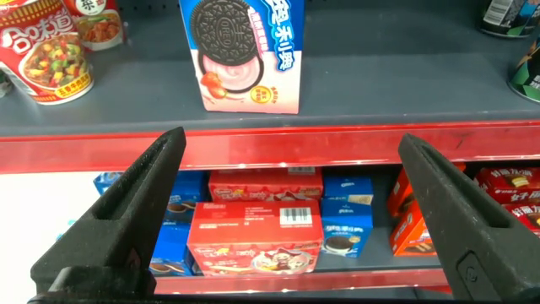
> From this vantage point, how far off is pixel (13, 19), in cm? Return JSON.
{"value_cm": 23.0}
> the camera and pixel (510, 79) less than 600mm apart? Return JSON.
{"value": true}
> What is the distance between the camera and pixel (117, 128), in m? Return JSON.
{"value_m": 0.259}
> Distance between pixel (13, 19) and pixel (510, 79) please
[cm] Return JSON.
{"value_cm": 49.1}
